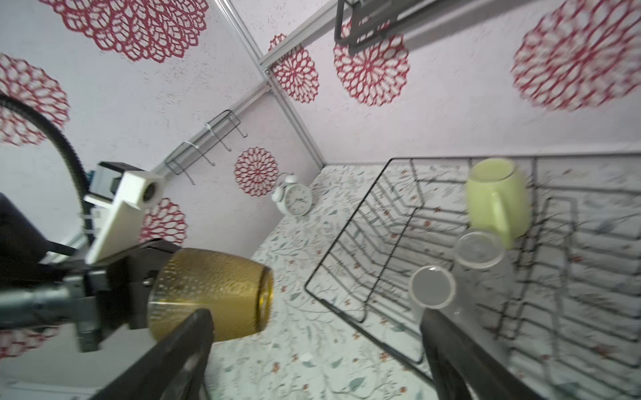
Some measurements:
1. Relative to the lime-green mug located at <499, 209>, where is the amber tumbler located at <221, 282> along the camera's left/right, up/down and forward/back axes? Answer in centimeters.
33 centimetres to the left, then 4 centimetres down, then 14 centimetres back
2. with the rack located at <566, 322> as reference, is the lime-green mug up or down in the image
up
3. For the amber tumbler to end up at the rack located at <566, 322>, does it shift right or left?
right
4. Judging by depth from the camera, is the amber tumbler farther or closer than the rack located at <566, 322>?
closer
